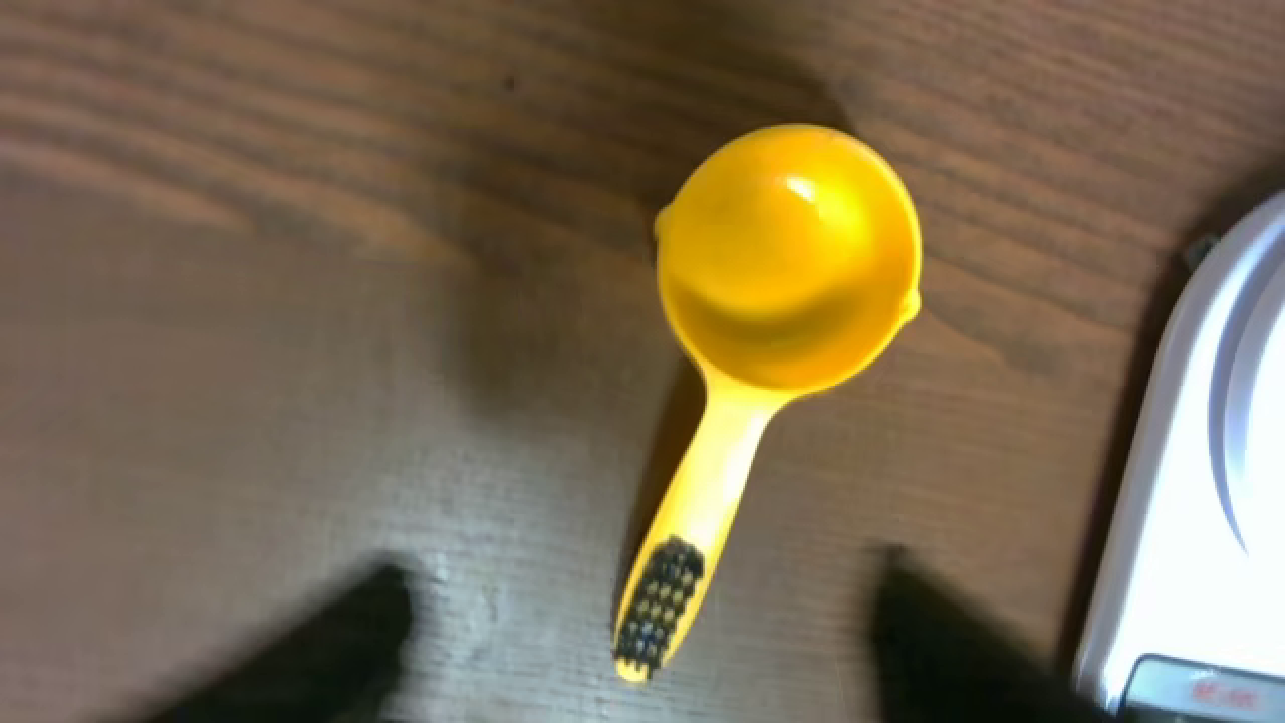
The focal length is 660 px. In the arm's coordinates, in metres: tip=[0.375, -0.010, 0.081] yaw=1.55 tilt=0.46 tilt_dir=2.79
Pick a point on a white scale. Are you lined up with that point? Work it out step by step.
White scale: at (1179, 661)
Where the gripper would land: (593, 474)
Offset right in the image: about 0.170 m
Offset up in the image: about -0.055 m
Image right, in the arm's axes = (cos(yaw), sin(yaw)) = (cos(1.55), sin(1.55)) = (0.021, 1.000)
Image up, in the arm's axes = (-sin(yaw), cos(yaw)) = (-1.000, 0.021)
Move = offset right * image right + offset up * image up = 0.170 * (0.021, 1.000) + (-0.055) * (-1.000, 0.021) = (0.059, 0.169) m
Goal = tip + move = (0.375, -0.010) + (0.059, 0.169) = (0.434, 0.159) m
Distance to move = sqrt(0.059^2 + 0.169^2) = 0.179 m
Lined up (within 0.02 m)? 0.179 >= 0.02, so no
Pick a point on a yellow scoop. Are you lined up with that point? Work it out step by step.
Yellow scoop: at (788, 227)
Where the gripper would land: (593, 474)
Offset right in the image: about 0.054 m
Offset up in the image: about 0.069 m
Image right, in the arm's axes = (cos(yaw), sin(yaw)) = (cos(1.55), sin(1.55)) = (0.021, 1.000)
Image up, in the arm's axes = (-sin(yaw), cos(yaw)) = (-1.000, 0.021)
Move = offset right * image right + offset up * image up = 0.054 * (0.021, 1.000) + 0.069 * (-1.000, 0.021) = (-0.068, 0.055) m
Goal = tip + move = (0.375, -0.010) + (-0.068, 0.055) = (0.307, 0.045) m
Distance to move = sqrt((-0.068)^2 + 0.055^2) = 0.087 m
Lined up (within 0.02 m)? 0.087 >= 0.02, so no
